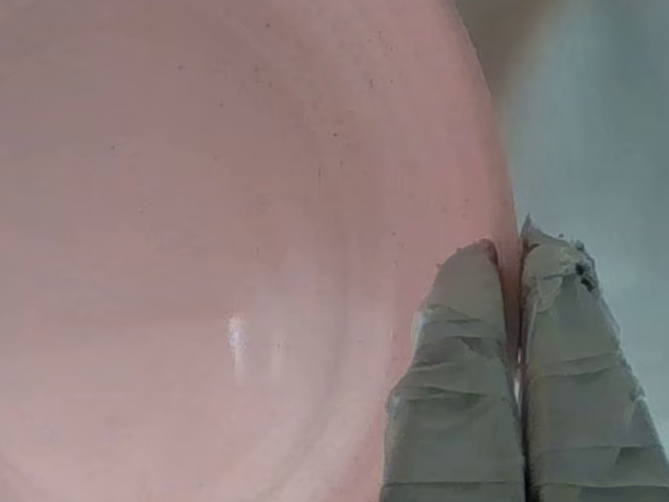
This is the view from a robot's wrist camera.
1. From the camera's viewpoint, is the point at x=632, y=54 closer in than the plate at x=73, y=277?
Yes
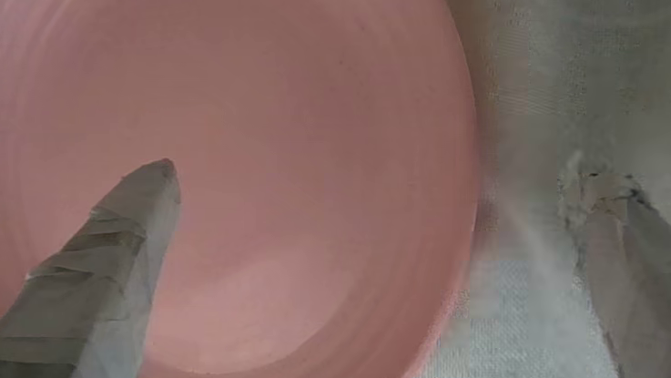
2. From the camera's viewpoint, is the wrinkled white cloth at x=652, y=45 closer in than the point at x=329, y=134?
Yes
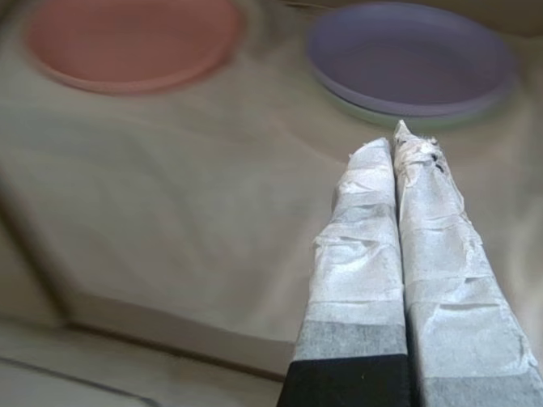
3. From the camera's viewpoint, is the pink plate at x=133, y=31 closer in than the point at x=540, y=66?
No
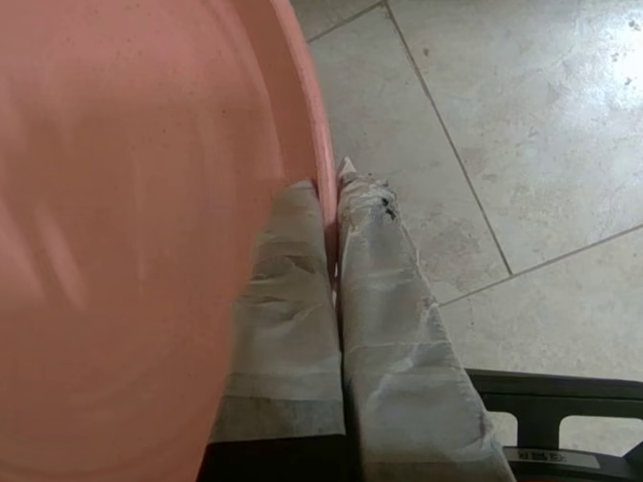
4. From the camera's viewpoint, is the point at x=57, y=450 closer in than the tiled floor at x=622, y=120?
Yes
